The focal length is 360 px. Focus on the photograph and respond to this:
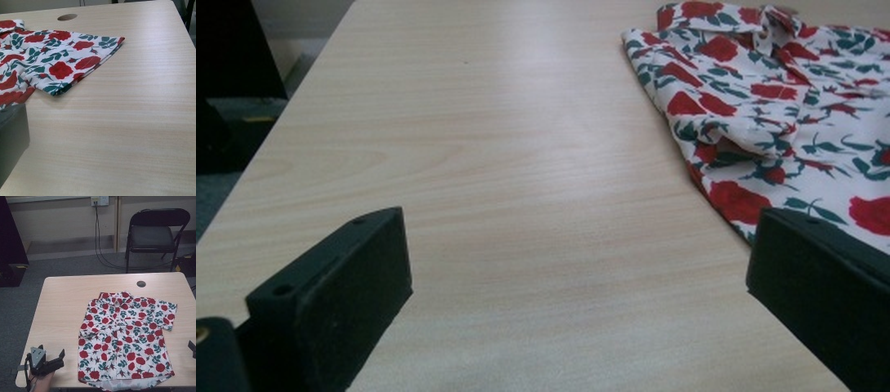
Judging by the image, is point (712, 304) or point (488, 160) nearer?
point (712, 304)

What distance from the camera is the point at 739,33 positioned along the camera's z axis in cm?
33.0

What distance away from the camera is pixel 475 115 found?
240 mm

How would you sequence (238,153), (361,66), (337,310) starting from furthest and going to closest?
(238,153)
(361,66)
(337,310)

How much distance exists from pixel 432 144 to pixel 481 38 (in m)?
0.186

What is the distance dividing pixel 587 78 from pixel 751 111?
12.2cm

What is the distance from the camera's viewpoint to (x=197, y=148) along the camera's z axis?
113.5cm

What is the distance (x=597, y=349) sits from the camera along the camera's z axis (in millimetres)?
125

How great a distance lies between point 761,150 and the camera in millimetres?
177

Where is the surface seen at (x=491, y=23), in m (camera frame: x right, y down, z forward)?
(-0.057, -0.188, 0.385)

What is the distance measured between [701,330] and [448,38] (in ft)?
1.094

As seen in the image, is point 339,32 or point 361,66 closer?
point 361,66

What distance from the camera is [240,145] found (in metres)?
1.192

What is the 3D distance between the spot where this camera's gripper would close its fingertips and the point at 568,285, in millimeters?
42

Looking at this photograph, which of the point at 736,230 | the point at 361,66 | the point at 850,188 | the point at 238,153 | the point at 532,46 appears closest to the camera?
the point at 736,230

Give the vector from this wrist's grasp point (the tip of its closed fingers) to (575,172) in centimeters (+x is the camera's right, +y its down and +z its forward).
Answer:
(0.8, -2.1, 8.5)

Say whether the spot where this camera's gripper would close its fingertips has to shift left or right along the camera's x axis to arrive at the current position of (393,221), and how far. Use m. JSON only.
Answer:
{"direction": "left", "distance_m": 0.044}

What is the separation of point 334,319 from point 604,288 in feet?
0.341

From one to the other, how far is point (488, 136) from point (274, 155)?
12.0cm

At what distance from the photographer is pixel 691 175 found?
0.657 ft

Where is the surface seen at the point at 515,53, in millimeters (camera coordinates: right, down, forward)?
(-25, -132, 324)

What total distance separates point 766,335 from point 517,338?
0.092 m

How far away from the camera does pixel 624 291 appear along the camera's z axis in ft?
0.470

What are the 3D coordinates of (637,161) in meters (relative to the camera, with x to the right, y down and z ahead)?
(0.055, -0.020, 0.208)

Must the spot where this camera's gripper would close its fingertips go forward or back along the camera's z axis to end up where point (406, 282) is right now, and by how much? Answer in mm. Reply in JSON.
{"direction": "back", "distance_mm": 26}

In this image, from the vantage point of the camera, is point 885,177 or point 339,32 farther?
point 339,32

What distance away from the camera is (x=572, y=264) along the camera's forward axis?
15.2 centimetres
